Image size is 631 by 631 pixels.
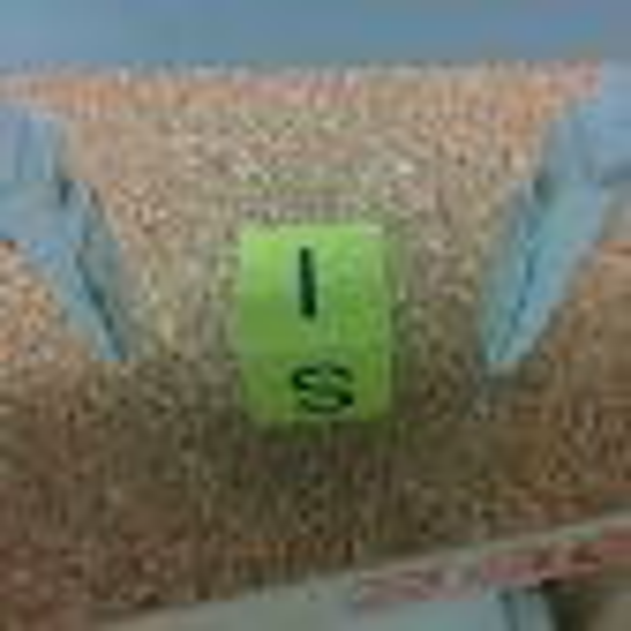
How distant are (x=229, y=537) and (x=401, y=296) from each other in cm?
7.8

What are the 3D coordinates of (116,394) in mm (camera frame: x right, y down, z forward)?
(-53, 20, 202)

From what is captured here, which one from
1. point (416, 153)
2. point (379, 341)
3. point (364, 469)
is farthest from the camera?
point (416, 153)

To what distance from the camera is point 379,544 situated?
17.7 cm

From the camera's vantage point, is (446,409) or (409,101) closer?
(446,409)

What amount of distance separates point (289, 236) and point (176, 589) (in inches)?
3.26

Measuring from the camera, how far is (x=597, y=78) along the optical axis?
0.848 ft

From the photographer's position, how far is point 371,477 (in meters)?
0.186

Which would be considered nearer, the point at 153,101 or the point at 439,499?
the point at 439,499

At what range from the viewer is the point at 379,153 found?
246 mm

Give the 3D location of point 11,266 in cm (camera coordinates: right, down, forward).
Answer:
(-8.9, -1.4, 22.8)

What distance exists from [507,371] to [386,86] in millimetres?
113

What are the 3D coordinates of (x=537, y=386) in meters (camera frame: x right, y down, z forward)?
(0.053, 0.017, 0.197)

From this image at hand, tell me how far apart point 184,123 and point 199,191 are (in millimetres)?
31

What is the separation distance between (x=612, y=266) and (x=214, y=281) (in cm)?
10.9

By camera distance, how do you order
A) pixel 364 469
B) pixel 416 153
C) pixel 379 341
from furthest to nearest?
pixel 416 153
pixel 364 469
pixel 379 341

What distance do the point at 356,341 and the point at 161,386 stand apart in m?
0.062

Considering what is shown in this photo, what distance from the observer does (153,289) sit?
0.724 ft

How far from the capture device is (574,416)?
0.192m

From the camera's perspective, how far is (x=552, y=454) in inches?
7.35

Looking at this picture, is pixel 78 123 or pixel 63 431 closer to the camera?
pixel 63 431

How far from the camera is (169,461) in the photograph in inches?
7.52

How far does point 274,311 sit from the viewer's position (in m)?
0.171
